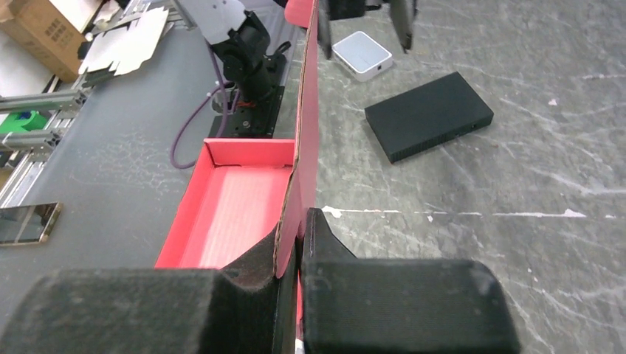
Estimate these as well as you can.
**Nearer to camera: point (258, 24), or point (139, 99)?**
point (258, 24)

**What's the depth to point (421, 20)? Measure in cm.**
approx. 62.6cm

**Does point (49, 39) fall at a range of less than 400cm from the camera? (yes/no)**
yes

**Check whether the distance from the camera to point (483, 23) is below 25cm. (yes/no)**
no

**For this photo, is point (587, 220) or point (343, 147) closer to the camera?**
point (587, 220)

